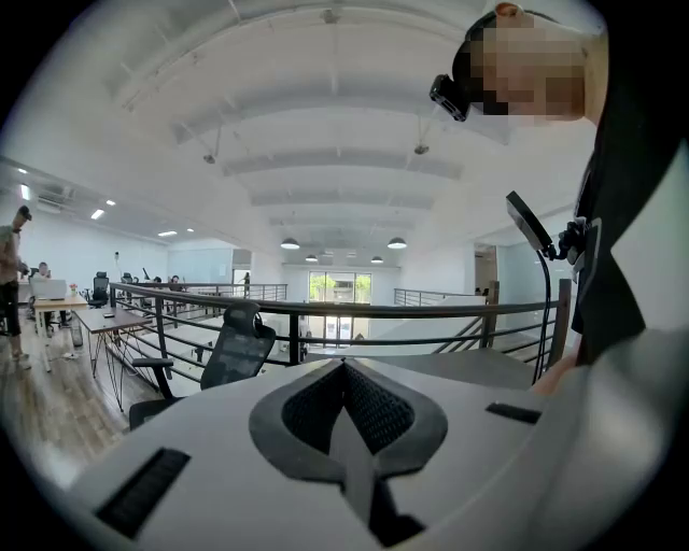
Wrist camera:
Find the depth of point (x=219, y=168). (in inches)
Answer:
I'd say 113.4 in.
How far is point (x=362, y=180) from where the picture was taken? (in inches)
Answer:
Estimated at 148.6 in.
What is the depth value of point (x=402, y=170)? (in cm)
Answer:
About 321.9 cm.
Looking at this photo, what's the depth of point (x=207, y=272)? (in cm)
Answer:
About 475.3 cm.
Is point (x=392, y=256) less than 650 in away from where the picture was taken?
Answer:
Yes.
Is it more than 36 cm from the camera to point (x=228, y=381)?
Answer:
Yes.
